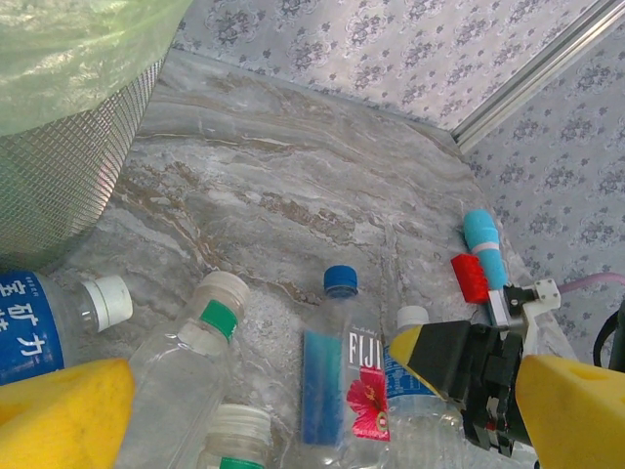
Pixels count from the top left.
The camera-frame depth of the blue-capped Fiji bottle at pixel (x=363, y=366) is 11.4 in.
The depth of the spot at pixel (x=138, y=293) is 11.0 in.
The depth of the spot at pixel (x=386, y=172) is 21.9 in.
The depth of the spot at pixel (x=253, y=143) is 17.0 in.
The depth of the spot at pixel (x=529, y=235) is 28.6 in.
